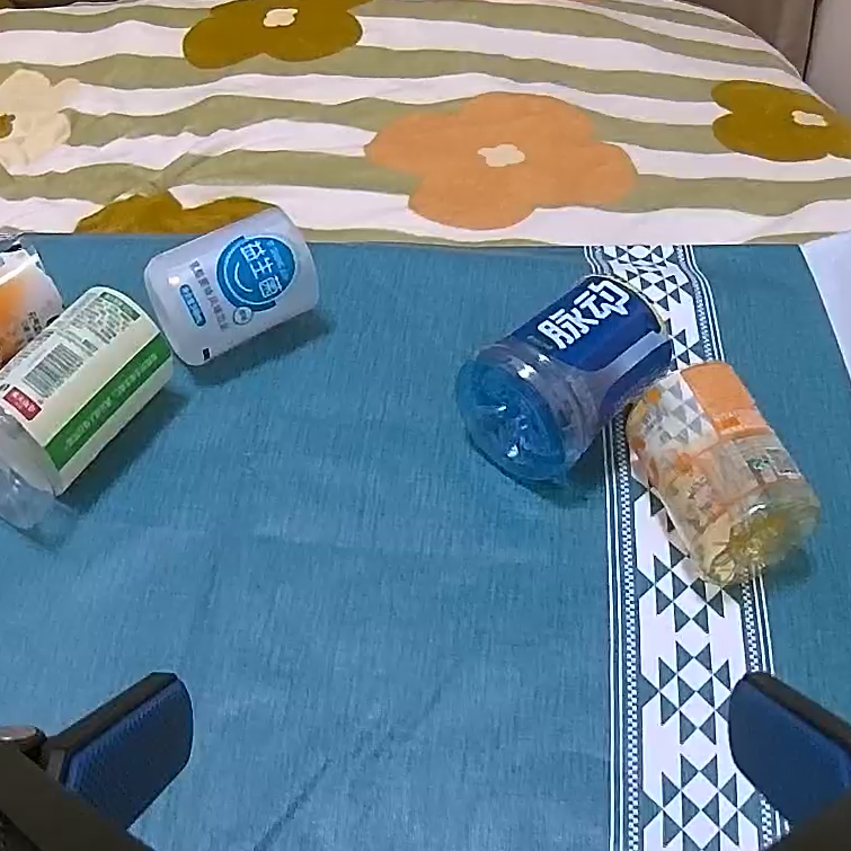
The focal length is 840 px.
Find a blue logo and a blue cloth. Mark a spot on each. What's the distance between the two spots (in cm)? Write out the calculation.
Blue logo: pixel (256, 269), depth ≈ 37.4 cm
Blue cloth: pixel (381, 621), depth ≈ 32.6 cm
Gap across the image ≈ 16.6 cm
Depth gap = 37.4 − 32.6 = 4.8 cm
Straight-line distance = √(gap across the image² + depth gap²) = √(16.6² + 4.8²) = 17.3 cm
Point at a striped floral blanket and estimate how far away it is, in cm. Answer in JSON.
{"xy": [437, 107], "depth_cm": 89.1}
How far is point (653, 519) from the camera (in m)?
0.358
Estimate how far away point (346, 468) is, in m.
0.369
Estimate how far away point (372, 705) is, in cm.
30.4
